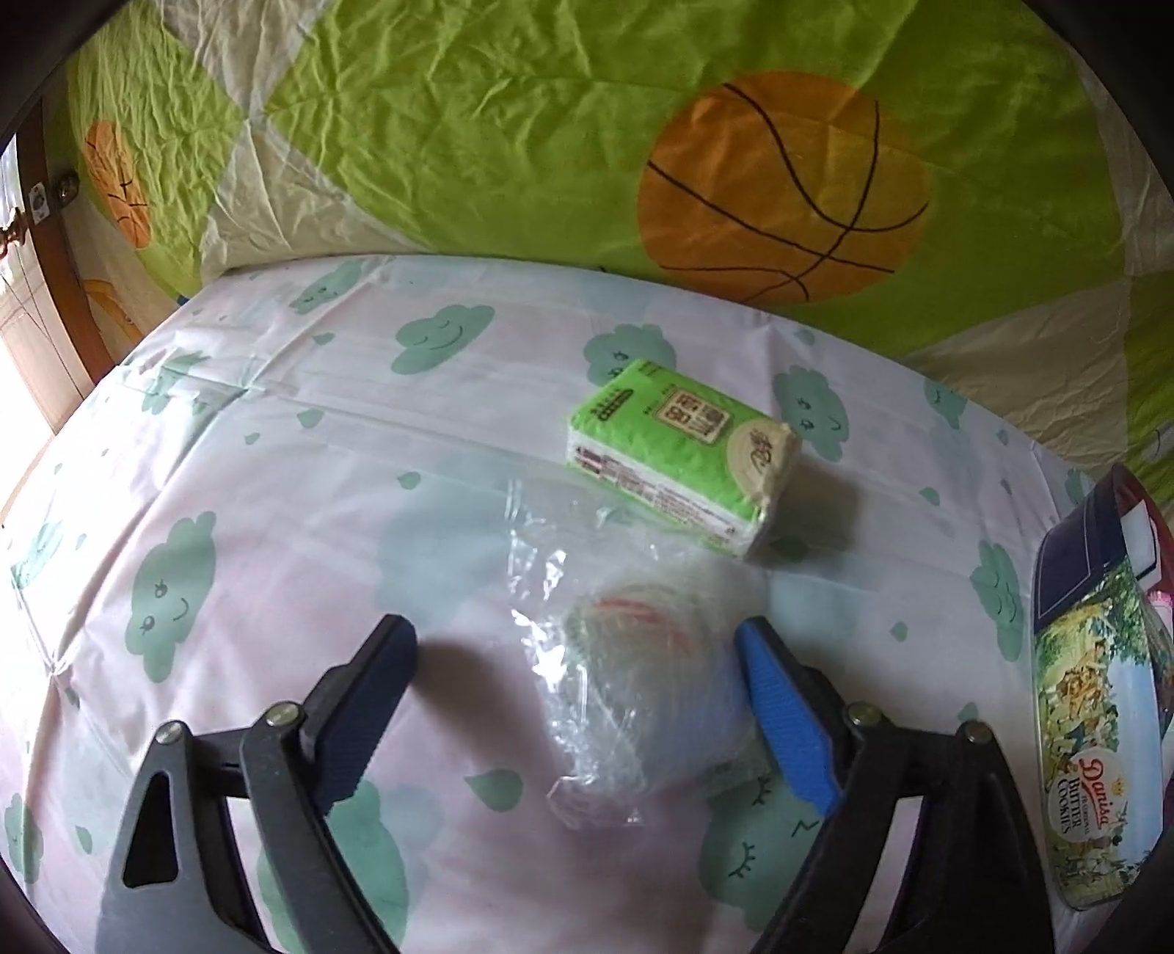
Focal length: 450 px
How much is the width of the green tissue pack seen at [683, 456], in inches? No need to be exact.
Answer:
Approximately 3 inches.
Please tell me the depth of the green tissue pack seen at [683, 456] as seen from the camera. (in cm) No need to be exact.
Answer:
The camera is 13 centimetres from the green tissue pack seen at [683, 456].
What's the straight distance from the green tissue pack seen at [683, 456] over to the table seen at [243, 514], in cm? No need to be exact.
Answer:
Somewhere around 16 centimetres.
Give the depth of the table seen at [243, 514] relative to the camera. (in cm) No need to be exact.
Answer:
Maybe 14 centimetres.
